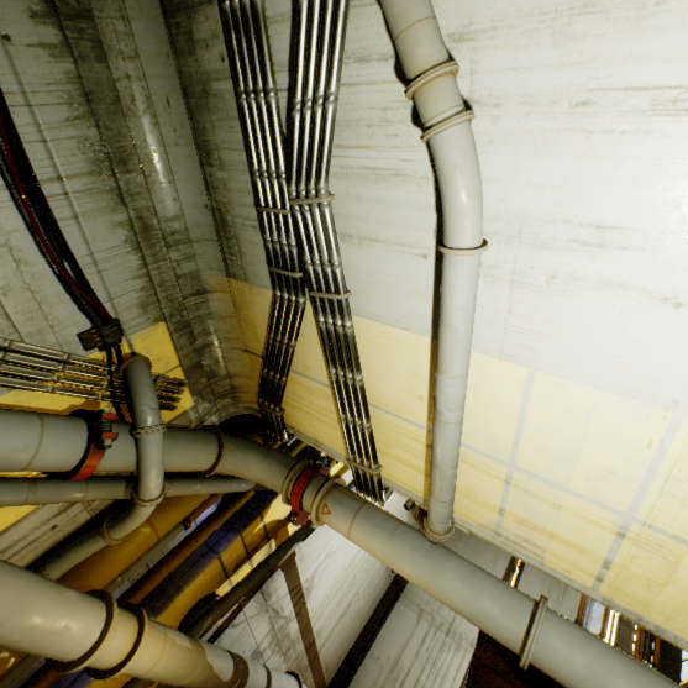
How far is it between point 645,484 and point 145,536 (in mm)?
5401

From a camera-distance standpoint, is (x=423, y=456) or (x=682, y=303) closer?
(x=682, y=303)

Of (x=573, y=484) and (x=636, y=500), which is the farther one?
(x=573, y=484)

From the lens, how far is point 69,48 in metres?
3.35

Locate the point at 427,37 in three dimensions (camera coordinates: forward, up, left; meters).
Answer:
(2.06, 1.64, -0.45)

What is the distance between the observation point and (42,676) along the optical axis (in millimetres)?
4996

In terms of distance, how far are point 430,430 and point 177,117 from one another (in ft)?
13.0

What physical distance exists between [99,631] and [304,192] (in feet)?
14.6

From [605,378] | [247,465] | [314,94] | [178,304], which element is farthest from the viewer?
[247,465]

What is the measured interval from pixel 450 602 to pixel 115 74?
19.7 feet

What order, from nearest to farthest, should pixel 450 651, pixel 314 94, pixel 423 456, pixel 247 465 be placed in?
pixel 314 94, pixel 423 456, pixel 247 465, pixel 450 651

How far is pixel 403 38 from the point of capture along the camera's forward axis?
210 centimetres

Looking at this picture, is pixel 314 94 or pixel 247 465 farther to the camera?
pixel 247 465

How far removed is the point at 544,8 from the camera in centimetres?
189

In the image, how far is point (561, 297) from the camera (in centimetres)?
249

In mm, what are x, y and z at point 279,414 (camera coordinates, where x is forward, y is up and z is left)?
(5382, -940, 855)

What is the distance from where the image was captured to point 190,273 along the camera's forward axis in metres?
4.80

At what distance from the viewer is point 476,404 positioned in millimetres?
3341

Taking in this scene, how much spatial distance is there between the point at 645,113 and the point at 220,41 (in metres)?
3.13

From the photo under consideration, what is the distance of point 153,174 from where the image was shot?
4.15 metres

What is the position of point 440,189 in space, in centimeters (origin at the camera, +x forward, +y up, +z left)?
(240, 96, -60)

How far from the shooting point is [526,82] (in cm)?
207

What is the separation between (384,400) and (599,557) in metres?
2.24
